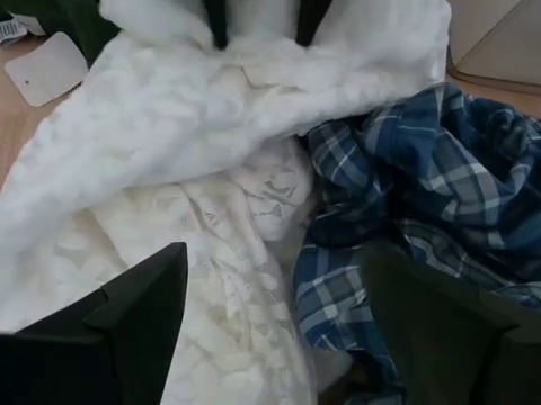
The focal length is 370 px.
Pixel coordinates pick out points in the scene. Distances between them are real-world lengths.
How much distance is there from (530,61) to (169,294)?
1.189 ft

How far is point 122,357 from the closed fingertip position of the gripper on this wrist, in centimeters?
5.7

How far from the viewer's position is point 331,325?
0.172m

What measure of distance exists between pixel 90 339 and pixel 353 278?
14.1 cm

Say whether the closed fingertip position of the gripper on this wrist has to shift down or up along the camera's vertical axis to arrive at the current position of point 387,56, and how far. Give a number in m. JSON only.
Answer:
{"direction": "up", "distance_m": 0.096}

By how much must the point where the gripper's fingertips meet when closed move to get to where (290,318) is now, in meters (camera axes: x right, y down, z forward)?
(0.009, 0.043, 0.081)

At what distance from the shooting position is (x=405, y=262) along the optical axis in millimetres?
91

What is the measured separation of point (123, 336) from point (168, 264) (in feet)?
0.086

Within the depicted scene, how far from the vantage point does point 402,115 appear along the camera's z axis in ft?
0.618

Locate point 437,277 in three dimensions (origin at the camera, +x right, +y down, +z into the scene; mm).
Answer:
(37, 17, 83)

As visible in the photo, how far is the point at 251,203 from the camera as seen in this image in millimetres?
197

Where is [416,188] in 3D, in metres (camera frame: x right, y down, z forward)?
(0.071, -0.007, 0.183)

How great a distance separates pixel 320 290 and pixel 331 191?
0.052m

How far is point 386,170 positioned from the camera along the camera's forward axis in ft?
0.620

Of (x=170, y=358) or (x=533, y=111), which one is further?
(x=533, y=111)

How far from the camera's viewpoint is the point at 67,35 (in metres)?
0.241

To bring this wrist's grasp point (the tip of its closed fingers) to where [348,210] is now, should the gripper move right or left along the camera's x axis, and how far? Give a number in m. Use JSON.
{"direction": "right", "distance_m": 0.038}

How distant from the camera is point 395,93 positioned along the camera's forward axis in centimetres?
19.9

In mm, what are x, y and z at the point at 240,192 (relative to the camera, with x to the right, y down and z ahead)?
(-17, -5, 195)

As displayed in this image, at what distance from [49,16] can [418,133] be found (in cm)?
24.0

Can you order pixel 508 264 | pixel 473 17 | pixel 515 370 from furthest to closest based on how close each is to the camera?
pixel 473 17 → pixel 508 264 → pixel 515 370

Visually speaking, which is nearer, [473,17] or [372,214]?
[372,214]

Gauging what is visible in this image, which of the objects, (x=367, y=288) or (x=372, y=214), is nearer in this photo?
(x=367, y=288)

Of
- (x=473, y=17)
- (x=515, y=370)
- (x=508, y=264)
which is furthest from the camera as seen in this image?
(x=473, y=17)

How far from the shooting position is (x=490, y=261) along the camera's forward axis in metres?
0.179

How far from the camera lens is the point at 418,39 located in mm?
199
